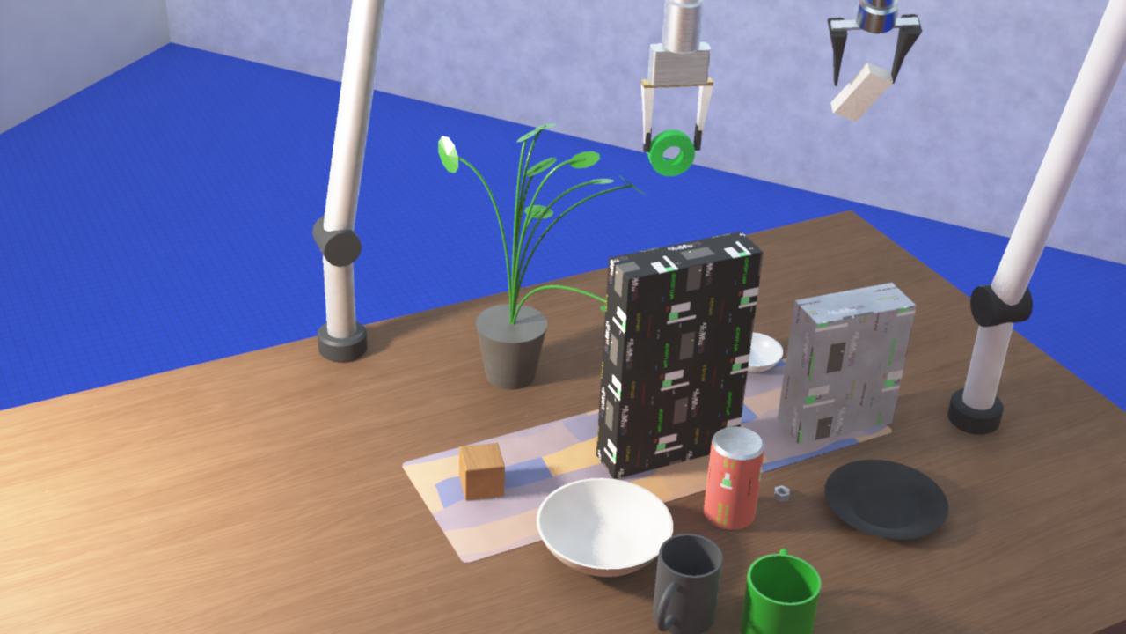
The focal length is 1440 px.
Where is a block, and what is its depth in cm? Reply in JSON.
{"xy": [861, 92], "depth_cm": 223.6}
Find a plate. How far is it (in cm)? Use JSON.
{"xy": [886, 499], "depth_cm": 189.9}
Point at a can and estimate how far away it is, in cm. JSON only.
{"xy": [734, 478], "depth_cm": 179.1}
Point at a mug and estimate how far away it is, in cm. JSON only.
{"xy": [780, 586], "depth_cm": 170.9}
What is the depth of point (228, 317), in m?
3.82
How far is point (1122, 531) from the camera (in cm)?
187.0
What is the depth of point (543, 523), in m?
1.78
